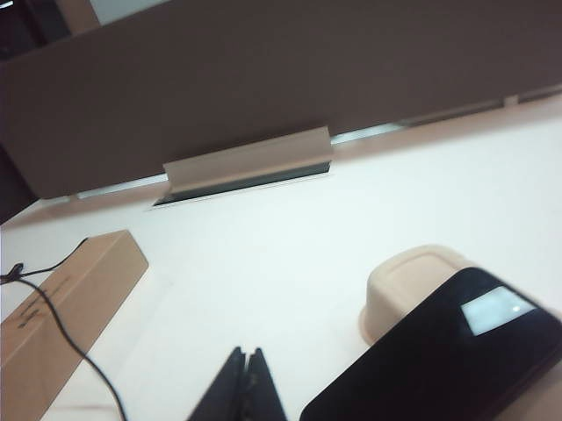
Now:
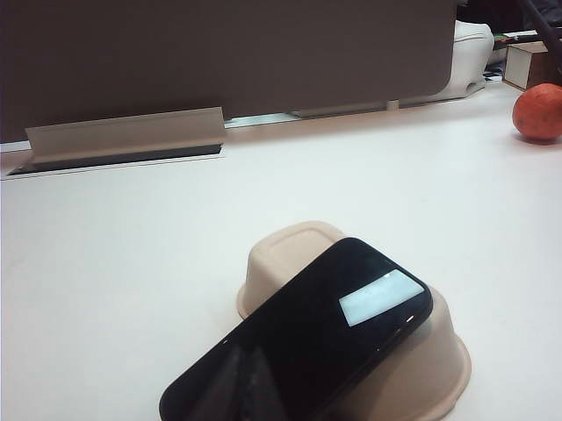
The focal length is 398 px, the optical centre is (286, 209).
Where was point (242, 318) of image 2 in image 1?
[367, 345]
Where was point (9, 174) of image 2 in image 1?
[154, 204]
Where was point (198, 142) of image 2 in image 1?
[308, 162]
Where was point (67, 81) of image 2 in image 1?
[193, 119]
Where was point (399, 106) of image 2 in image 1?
[519, 101]
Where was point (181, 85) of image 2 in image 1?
[289, 110]
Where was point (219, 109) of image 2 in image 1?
[325, 129]
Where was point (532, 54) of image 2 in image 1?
out of view
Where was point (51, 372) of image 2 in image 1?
[205, 384]
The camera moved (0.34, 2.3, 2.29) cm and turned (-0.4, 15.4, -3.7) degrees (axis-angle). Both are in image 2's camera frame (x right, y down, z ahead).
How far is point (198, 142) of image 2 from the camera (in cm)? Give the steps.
Same point in image 1: (308, 162)
Lens distortion: small
With the camera's turn undone = (308, 162) rotated by (0.4, -15.4, 3.7) degrees = (203, 156)
Disparity in y = 156 - 142 = 14 px
Pixels from centre = 156 - 209 = -53 px
Depth = (focal length · move down - pixels from centre · move ahead) / disparity = (398 · 2.3 - (-53) · 2.29) / 14 = (915.4 - (-121.37)) / 14 = 1036.77 / 14 = 74.1 cm
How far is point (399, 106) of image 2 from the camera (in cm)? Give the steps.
Same point in image 1: (519, 101)
Lens distortion: small
With the camera's turn undone = (519, 101) rotated by (0.4, -15.4, 3.7) degrees = (398, 120)
Disparity in y = 120 - 106 = 14 px
Pixels from centre = 120 - 209 = -89 px
Depth = (focal length · move down - pixels from centre · move ahead) / disparity = (398 · 2.3 - (-89) · 2.29) / 14 = (915.4 - (-203.81)) / 14 = 1119.21 / 14 = 79.9 cm
